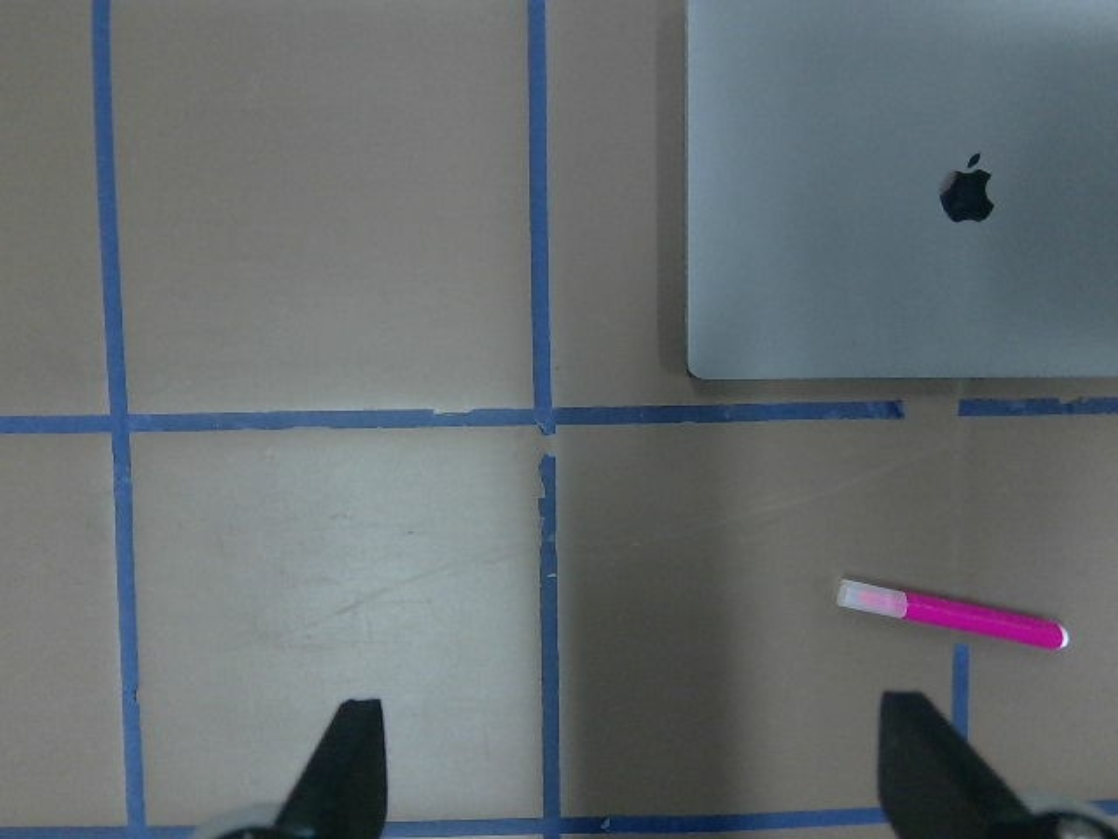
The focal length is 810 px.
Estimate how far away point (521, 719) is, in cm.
46.9
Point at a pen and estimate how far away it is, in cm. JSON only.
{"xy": [952, 616], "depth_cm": 46.2}
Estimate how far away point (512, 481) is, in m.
0.46
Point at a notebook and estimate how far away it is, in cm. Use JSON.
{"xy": [909, 175], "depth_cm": 45.1}
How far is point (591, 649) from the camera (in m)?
0.47
